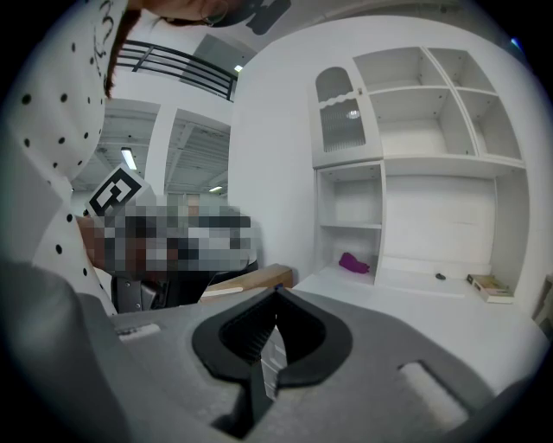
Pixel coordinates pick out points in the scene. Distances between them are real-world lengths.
The estimated distance from point column 277, row 241 to point column 270, row 250 is 4.6 inches.
The estimated distance from point column 234, row 186 to point column 188, row 160 is 98.2 inches.
The estimated distance from point column 277, row 217 to point column 342, row 167 is 25.5 inches.
The camera is separated from point column 270, row 250 by 43.4 inches.
Point column 188, row 160 is more remote from the camera than point column 277, row 217 by 68.8 inches.
Measured from the camera, point column 234, row 186 is 58.2 inches away.
